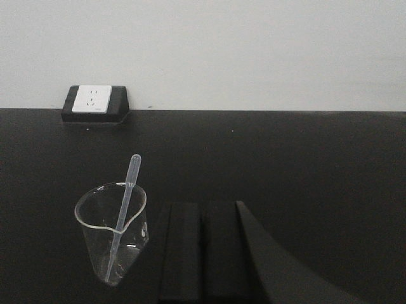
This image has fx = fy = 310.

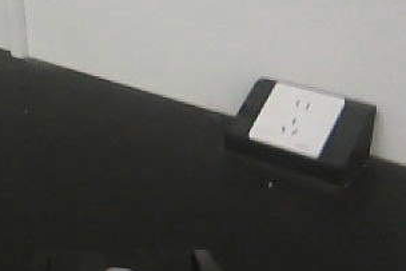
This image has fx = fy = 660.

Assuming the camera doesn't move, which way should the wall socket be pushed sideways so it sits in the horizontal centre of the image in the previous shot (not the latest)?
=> Right.
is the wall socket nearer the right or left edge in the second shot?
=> Right.
